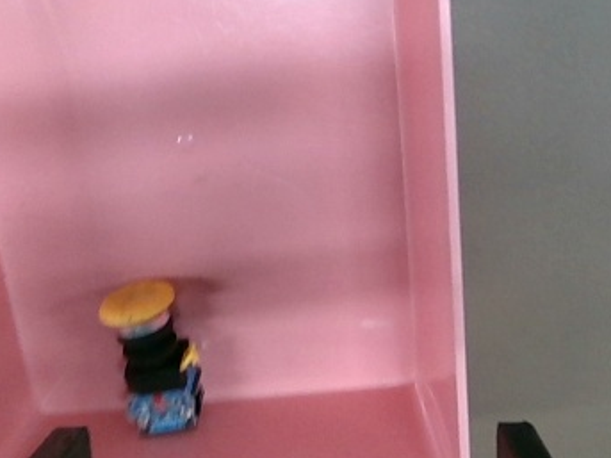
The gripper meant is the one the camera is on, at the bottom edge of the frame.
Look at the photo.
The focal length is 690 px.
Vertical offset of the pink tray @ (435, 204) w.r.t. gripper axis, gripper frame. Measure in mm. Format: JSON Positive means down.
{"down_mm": -38}
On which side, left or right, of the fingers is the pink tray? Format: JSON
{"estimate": "right"}
